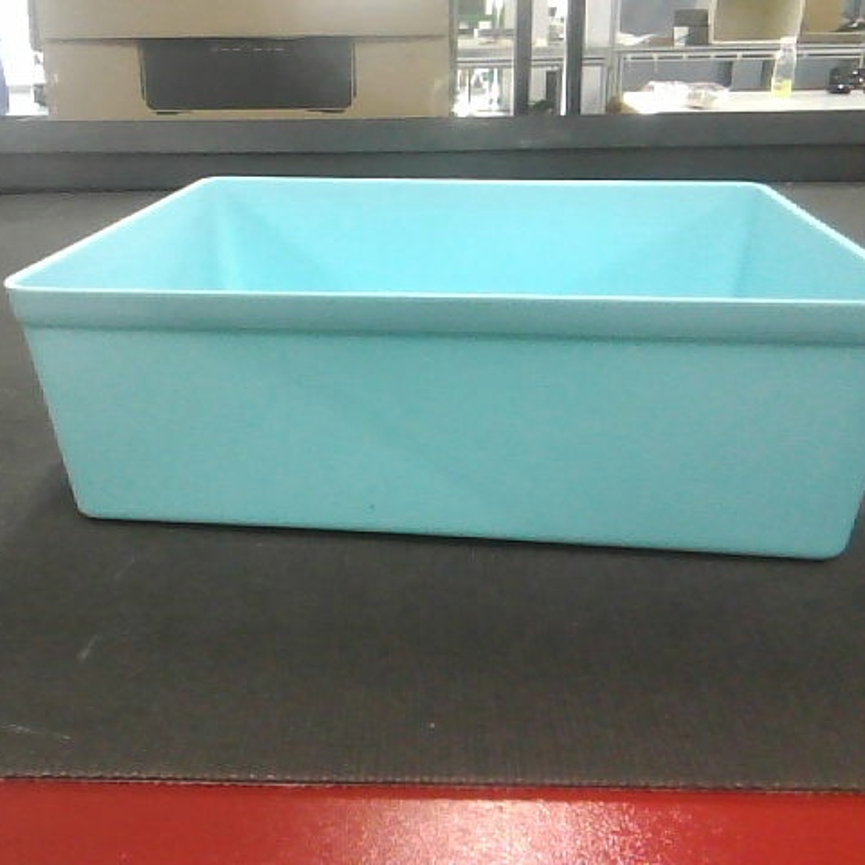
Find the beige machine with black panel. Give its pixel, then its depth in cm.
(100, 58), 104.9 cm
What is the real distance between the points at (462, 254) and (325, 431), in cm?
22.9
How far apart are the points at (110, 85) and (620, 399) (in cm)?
94.5
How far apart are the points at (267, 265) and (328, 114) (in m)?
0.575
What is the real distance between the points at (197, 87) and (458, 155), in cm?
32.0
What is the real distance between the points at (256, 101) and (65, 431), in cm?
80.7
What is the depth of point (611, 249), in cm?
51.1
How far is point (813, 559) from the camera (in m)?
0.323
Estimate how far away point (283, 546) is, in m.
0.350
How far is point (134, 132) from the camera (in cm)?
106.0
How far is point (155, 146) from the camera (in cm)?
106.8
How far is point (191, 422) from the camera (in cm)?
33.6
